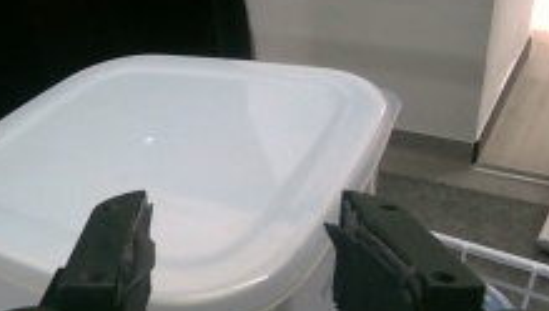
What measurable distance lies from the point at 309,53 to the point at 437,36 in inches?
14.75

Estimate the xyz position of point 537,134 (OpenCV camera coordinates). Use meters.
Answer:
(0.822, -0.062, 1.866)

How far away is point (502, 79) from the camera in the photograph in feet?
6.341

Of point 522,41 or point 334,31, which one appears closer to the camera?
point 334,31

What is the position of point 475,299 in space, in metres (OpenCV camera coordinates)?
(0.026, 0.019, 0.073)

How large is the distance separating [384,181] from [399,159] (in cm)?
12.5

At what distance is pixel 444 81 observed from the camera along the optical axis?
1670 mm

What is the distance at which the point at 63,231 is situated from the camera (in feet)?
0.544

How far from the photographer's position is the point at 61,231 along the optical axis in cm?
16.6

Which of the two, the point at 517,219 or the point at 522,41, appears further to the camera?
the point at 522,41

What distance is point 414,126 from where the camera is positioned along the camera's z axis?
5.882ft

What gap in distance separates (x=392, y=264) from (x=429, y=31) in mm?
1612

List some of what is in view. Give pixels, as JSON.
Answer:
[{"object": "tub", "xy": [169, 169]}]

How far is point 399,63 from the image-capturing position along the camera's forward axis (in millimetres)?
1688

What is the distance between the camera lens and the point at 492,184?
1.691 metres

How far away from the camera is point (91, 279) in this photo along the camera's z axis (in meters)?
0.070

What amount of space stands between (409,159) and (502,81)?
42.0 centimetres
